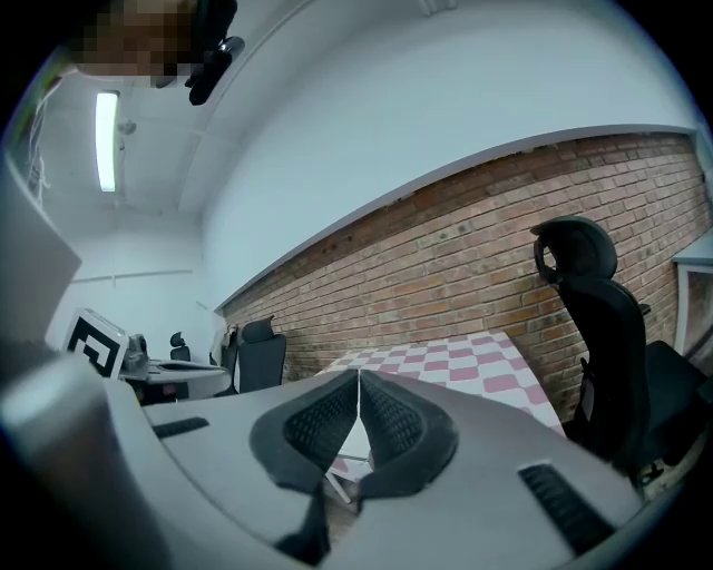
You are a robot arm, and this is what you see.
Relative to the camera, the spot at pixel (355, 290) sits at a depth of 91.2 cm.
Relative to the camera, the spot at pixel (250, 318) sits at a depth of 163.5 cm.
Relative to the camera, the spot at pixel (375, 362) sits at a depth of 69.3 cm.
